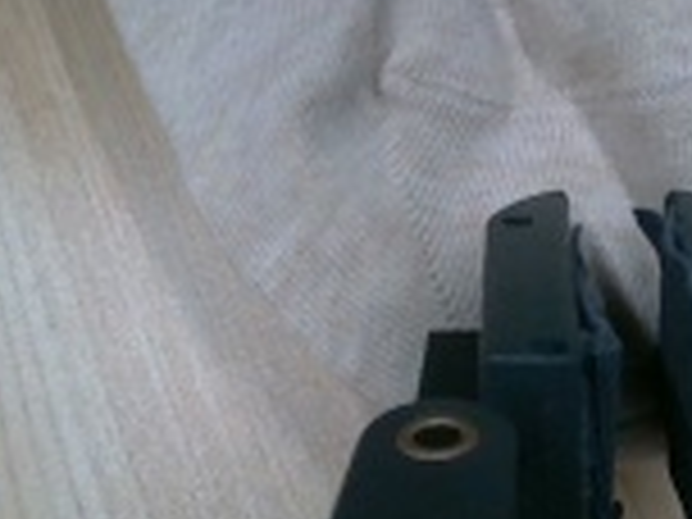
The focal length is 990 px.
Seen from the camera, of the cloth @ (x=480, y=52) and the surface at (x=211, y=257) the further one is the surface at (x=211, y=257).
The nearer to the camera, of the surface at (x=589, y=97) and the surface at (x=161, y=161), is the surface at (x=589, y=97).
The surface at (x=425, y=102) sits 99 mm from the camera.
In this photo, of the surface at (x=179, y=489) and the surface at (x=676, y=143), the one closer to the camera is the surface at (x=676, y=143).
The distance separating the cloth @ (x=480, y=52) and the surface at (x=589, y=97) is roughly 12 mm.
From the surface at (x=211, y=257) to the surface at (x=179, y=489) it is 29 mm.
The estimated depth of the surface at (x=216, y=29) from the camera is 104 mm.
